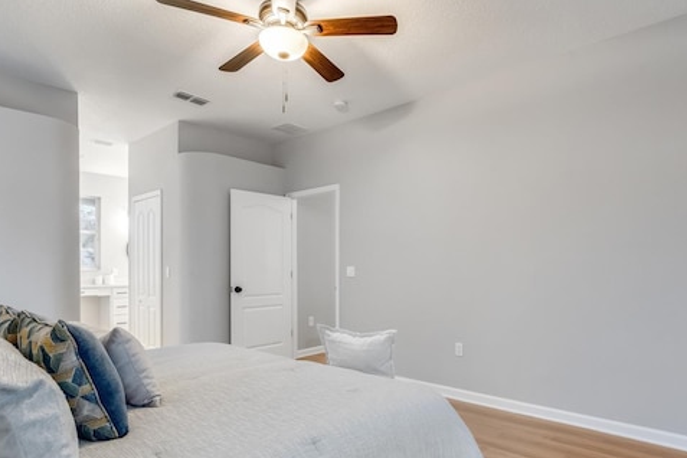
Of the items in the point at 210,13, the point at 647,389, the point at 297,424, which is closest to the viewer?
the point at 297,424

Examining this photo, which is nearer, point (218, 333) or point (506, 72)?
point (506, 72)

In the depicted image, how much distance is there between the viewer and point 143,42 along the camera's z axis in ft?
10.7

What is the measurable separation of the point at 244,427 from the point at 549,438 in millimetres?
2321

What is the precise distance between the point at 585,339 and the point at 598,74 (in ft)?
6.38

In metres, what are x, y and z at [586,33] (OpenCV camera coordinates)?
(1.71, -1.36, 2.99)

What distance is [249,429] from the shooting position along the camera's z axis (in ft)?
4.60

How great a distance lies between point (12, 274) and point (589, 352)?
174 inches

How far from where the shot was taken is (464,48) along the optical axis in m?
3.20

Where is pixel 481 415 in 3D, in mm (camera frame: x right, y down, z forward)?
(1104, 1488, 3244)

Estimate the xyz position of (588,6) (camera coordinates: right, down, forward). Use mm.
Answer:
(1530, -1379, 2666)

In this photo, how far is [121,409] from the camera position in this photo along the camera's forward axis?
4.70 ft

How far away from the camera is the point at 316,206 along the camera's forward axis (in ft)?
19.6

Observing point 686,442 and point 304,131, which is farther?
point 304,131

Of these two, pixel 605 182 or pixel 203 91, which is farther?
pixel 203 91

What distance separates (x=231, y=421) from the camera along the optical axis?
1.49 metres

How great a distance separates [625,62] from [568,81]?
0.39 metres

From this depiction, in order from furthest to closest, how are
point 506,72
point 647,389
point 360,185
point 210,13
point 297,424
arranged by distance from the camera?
point 360,185
point 506,72
point 647,389
point 210,13
point 297,424

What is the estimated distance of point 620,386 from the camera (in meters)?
2.80

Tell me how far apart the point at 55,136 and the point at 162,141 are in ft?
4.81

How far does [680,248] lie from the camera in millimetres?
2634

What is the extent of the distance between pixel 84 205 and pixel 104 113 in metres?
3.39

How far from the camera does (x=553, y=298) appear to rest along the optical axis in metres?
3.17
